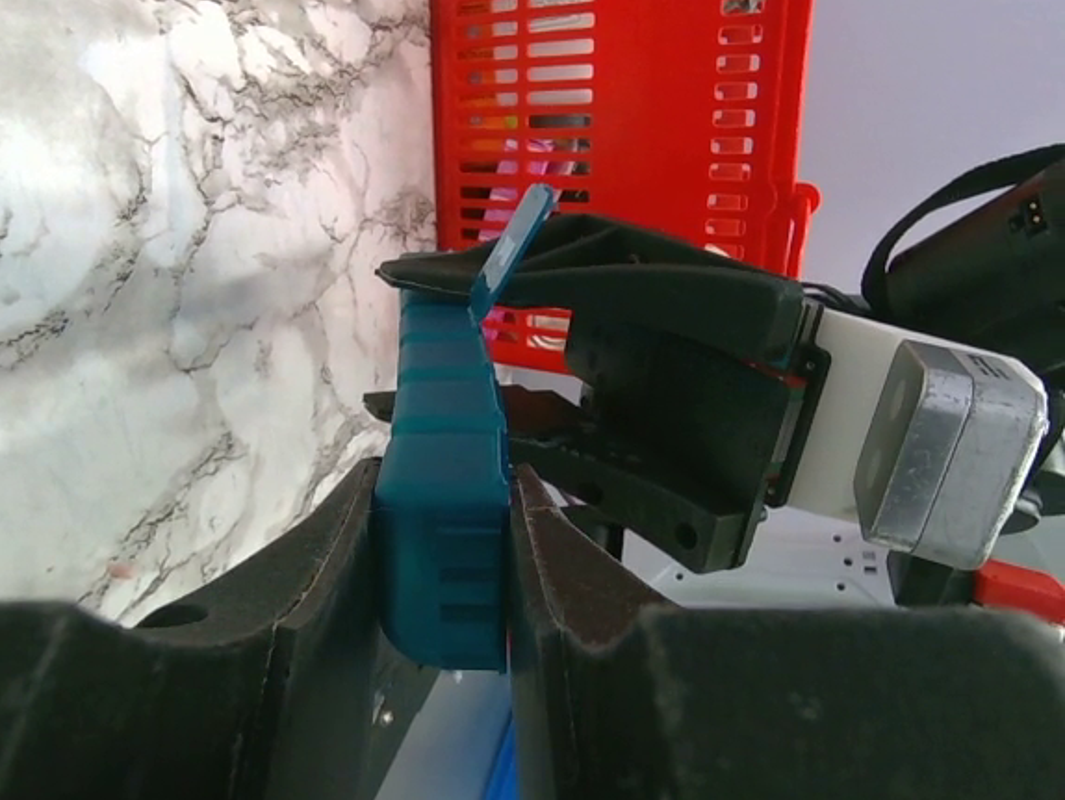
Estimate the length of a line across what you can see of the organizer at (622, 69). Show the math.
Actual size: about 23.4 cm
Edge pixels: (435, 103), (800, 103)
Size in pixels = 800 - 435 = 365 px
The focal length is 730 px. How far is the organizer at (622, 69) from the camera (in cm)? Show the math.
Depth = focal length * actual size / size in pixels = 730 * 23.4 / 365 = 46.8 cm
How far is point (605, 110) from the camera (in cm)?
46.5
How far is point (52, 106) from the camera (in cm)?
19.1
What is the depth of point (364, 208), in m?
0.40
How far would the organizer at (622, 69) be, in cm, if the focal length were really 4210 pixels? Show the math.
Depth = focal length * actual size / size in pixels = 4210 * 23.4 / 365 = 269.9 cm
